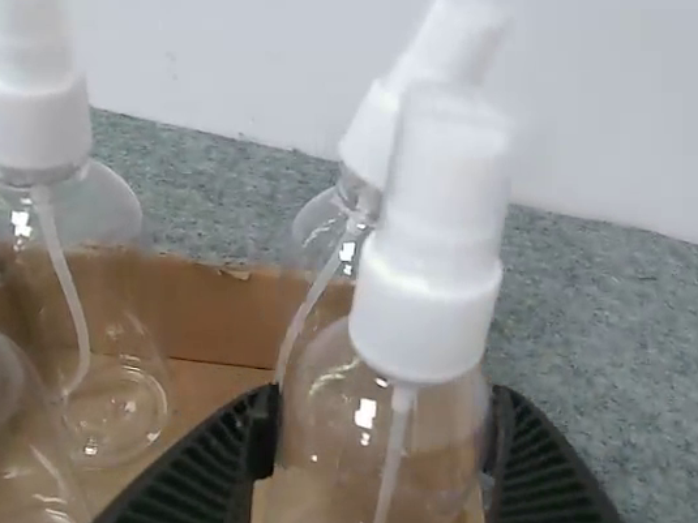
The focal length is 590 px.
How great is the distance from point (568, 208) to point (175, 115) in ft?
0.776

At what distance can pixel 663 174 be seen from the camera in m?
0.320

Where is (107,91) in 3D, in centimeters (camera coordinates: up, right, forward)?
(9.8, -14.0, 35.0)

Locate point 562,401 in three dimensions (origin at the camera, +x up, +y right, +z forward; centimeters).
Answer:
(-6.0, 9.1, 24.8)

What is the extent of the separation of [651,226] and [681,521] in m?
0.183

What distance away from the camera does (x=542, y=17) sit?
279 mm

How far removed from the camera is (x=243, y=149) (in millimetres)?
352

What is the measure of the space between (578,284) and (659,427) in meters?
0.079

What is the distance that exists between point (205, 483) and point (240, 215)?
233 millimetres

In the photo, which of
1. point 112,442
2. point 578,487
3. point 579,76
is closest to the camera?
point 578,487

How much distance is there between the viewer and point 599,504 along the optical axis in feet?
0.287

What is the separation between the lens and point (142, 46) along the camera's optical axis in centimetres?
32.8

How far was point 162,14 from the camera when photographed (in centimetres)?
31.4

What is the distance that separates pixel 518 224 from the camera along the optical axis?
32.5cm

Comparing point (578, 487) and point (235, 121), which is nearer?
point (578, 487)

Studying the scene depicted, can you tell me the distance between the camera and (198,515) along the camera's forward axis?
8.8 centimetres

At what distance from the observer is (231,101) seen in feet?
1.116

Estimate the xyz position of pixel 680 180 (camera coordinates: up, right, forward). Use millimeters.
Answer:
(44, 180, 320)

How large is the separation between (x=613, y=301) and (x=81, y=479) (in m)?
0.246

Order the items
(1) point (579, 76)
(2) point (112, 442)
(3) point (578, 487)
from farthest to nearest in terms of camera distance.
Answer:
1. (1) point (579, 76)
2. (2) point (112, 442)
3. (3) point (578, 487)

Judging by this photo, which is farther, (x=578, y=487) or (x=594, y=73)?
(x=594, y=73)

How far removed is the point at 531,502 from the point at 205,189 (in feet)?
0.900

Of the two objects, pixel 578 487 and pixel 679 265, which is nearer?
pixel 578 487
